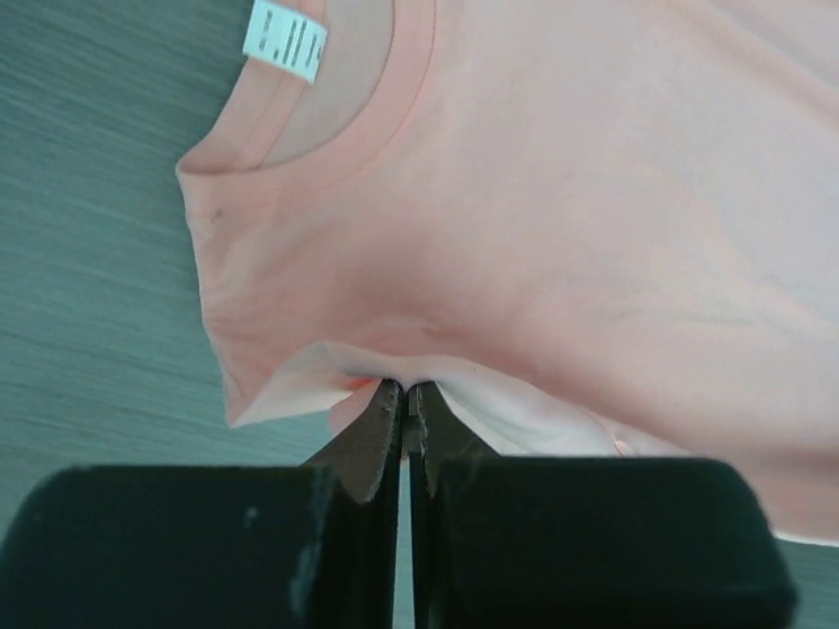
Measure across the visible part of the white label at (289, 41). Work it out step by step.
True size ≈ 3.4 cm
Edges: (249, 23), (320, 55)
Size in the image = sqrt((320 - 249)^2 + (55 - 23)^2) = 78 px
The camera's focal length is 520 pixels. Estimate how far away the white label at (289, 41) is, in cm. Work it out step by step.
Depth = focal length * true size / size in the image = 520 * 3.4 / 78 = 22.7 cm
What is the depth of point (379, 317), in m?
0.287
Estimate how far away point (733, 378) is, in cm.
35.6
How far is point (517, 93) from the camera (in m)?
0.275
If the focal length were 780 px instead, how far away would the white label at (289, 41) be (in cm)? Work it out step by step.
Depth = focal length * true size / size in the image = 780 * 3.4 / 78 = 34.0 cm
